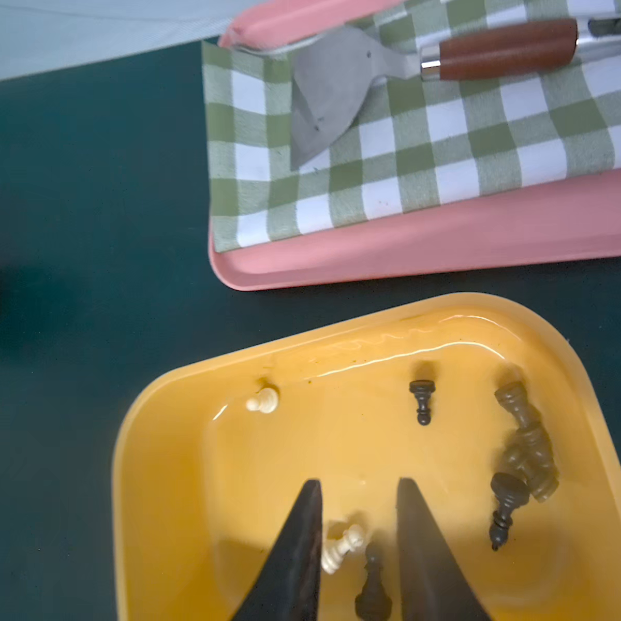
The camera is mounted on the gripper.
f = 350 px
Is the gripper's aim off the dark pawn near 422,386 by no more than 1.9 in? Reply YES or NO.
Answer: NO.
Tell me how far the end effector's fingertips are from the black pawn near 508,488. Give it in inches. Tell me briefly.
Answer: roughly 5.3 in
Along the gripper's pointing direction, would the dark pawn near 422,386 lie beyond a 8 in advance? Reply YES or NO.
Answer: NO.
